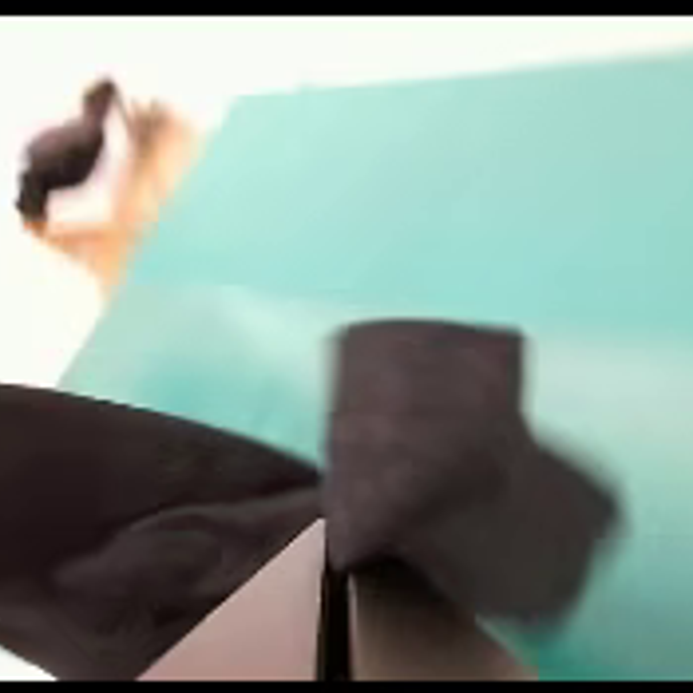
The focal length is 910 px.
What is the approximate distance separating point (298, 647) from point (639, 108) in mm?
512

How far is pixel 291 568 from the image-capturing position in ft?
0.457

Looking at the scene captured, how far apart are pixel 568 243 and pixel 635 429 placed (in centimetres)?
13.1

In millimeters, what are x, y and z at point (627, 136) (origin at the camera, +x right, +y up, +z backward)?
(164, 122, -552)

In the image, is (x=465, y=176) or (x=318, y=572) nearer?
(x=318, y=572)

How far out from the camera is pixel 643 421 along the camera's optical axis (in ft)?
1.469

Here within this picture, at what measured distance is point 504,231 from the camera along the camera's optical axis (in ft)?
1.845

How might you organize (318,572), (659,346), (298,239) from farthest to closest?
(298,239)
(659,346)
(318,572)

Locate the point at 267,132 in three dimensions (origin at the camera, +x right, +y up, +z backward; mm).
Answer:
(-65, 175, -750)

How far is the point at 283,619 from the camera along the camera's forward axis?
0.393ft

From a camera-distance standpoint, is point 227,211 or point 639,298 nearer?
point 639,298

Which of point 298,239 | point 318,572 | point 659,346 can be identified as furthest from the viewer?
point 298,239

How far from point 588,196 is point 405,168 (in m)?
0.144

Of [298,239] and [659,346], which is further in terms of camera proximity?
[298,239]

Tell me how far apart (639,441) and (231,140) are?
459mm

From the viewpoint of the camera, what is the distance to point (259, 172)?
28.69 inches

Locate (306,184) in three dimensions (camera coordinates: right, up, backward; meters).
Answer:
(-0.030, 0.122, -0.690)

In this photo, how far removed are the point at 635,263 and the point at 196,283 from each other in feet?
1.083

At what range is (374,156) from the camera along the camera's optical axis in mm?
666

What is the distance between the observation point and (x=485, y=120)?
62.4 cm

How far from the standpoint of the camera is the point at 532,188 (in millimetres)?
570

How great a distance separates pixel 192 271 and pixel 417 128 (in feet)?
0.657

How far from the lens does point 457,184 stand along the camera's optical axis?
1.990 feet
